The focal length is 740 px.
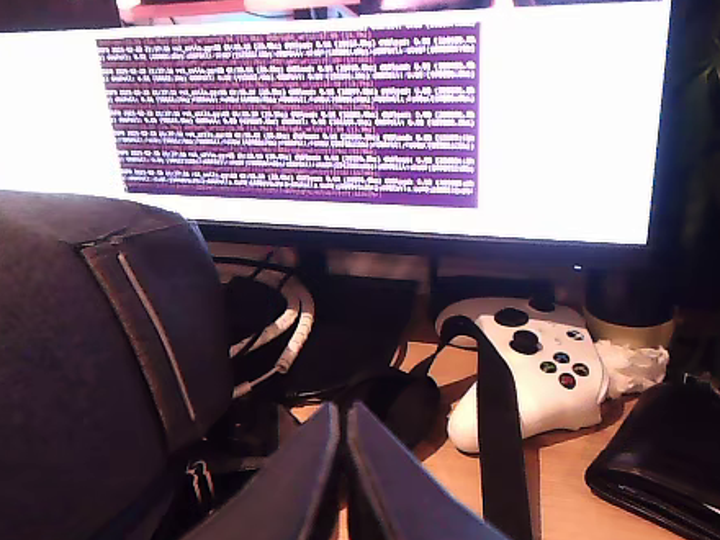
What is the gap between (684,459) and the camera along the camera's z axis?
0.441m

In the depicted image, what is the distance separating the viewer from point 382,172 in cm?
50.3

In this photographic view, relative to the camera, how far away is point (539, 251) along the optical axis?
1.615ft

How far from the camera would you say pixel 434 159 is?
488 mm

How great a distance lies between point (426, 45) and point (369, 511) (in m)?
0.402

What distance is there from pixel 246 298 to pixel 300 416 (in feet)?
0.491

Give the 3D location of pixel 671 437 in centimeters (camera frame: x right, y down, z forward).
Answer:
(18.8, 10.1, 45.8)

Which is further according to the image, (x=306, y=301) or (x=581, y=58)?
(x=306, y=301)

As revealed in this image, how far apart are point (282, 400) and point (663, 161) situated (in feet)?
0.974

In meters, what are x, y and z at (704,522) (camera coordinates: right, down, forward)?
(0.190, 0.139, 0.418)

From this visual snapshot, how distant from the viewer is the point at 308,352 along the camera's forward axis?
58.5cm

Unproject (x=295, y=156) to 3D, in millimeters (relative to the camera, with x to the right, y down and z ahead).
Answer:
(-45, -80, 517)

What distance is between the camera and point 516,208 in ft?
1.592

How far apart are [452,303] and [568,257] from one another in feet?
0.457

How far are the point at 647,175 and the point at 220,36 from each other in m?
0.289

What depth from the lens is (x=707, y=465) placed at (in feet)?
1.433

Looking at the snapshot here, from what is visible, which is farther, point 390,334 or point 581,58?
point 390,334

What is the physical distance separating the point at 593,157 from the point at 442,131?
0.306 ft

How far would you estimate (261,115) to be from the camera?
20.20 inches

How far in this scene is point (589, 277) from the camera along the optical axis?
561 millimetres

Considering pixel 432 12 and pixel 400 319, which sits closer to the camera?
pixel 432 12
